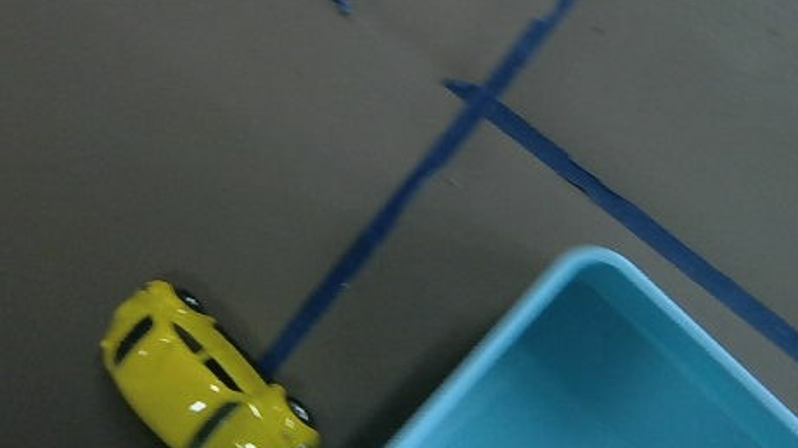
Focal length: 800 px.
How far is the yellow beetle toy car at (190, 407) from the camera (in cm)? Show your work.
Physical span ≈ 4.6 cm
Edge pixels: (162, 436), (243, 356)
Apparent span = √((243 - 162)² + (436 - 356)²) = 114 px
Depth = focal length × physical span / apparent span = 800 × 4.6 / 114 = 32.3 cm
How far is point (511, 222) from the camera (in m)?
0.361
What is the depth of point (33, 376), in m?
0.387
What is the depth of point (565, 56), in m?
0.368
